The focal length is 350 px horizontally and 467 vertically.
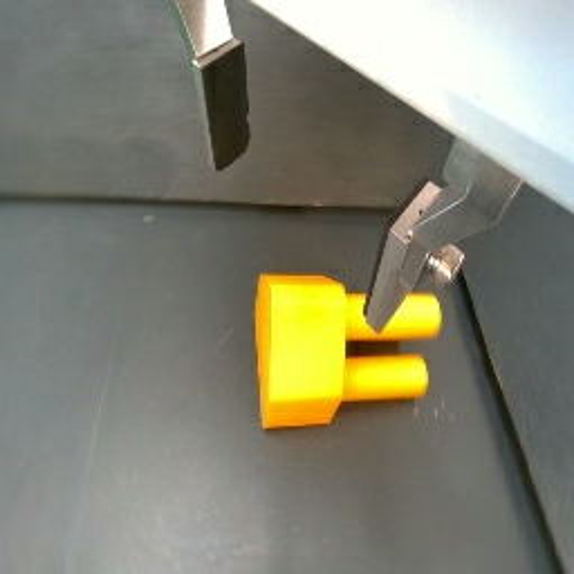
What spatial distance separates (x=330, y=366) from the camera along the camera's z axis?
185 mm

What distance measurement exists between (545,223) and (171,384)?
0.260 metres

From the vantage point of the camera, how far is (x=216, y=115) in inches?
5.79

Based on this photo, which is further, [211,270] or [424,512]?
[211,270]

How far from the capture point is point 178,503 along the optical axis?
18.9cm

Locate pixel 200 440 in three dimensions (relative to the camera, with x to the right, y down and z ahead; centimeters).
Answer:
(-4.7, 6.8, 20.5)

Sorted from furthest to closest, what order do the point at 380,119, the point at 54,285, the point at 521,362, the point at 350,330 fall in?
the point at 380,119, the point at 54,285, the point at 521,362, the point at 350,330

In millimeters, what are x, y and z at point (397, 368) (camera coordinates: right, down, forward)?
(71, 37, 210)

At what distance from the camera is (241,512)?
188mm

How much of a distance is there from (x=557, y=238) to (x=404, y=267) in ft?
0.610

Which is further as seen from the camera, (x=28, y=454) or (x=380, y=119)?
(x=380, y=119)

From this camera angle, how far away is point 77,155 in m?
0.276

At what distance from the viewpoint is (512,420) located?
0.209m

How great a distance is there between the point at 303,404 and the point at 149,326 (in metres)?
0.117

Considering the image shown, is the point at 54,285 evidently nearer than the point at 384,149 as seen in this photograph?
Yes

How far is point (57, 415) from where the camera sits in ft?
0.678

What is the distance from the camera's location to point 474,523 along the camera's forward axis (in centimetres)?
19.2

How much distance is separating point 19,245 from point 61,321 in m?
0.070

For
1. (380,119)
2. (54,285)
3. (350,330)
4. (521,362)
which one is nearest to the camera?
(350,330)

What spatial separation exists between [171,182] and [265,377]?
15.7 centimetres

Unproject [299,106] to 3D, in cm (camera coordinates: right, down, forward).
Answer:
(1.5, -10.7, 27.5)

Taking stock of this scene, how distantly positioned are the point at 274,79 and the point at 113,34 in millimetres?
125

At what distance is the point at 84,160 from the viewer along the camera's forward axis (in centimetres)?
27.7
